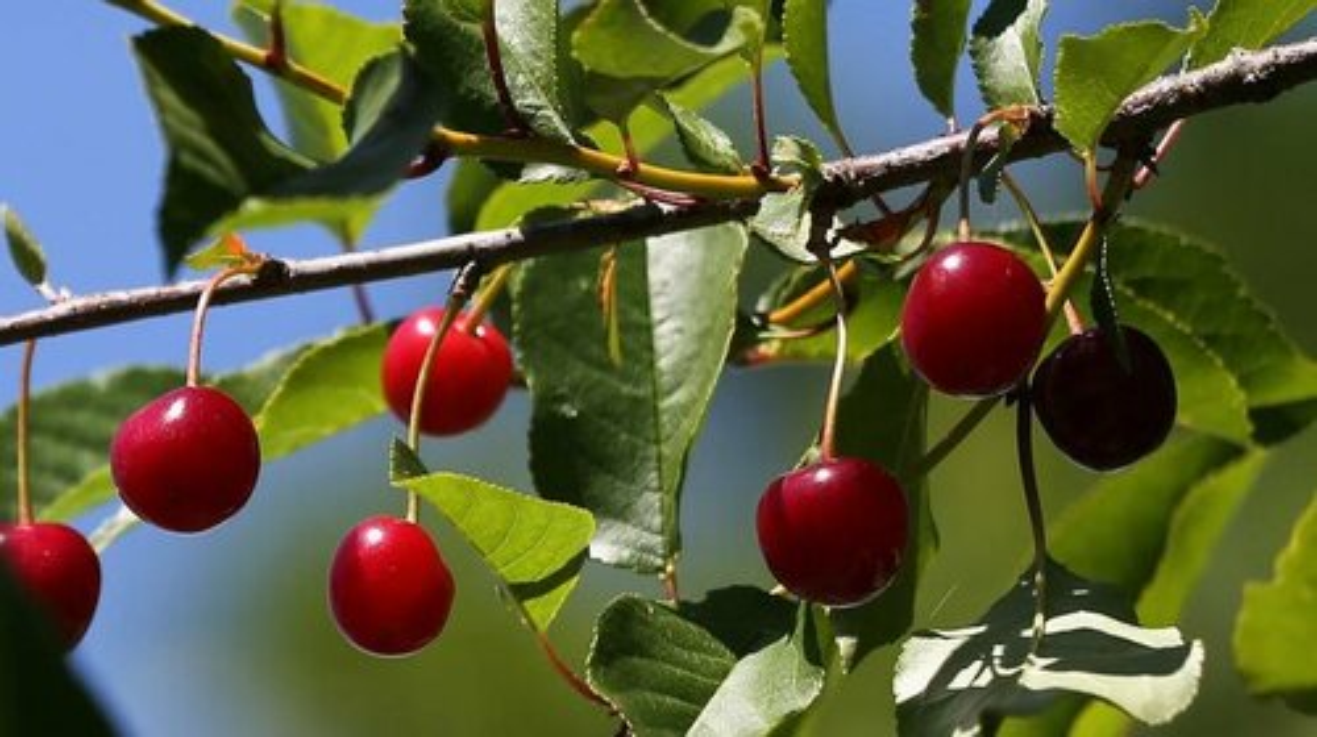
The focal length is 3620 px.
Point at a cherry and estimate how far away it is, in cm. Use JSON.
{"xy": [973, 319], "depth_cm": 39.5}
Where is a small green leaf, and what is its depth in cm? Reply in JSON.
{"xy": [633, 398], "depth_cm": 47.1}
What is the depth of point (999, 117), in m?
0.41
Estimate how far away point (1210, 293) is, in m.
0.50
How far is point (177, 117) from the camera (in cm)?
34.8
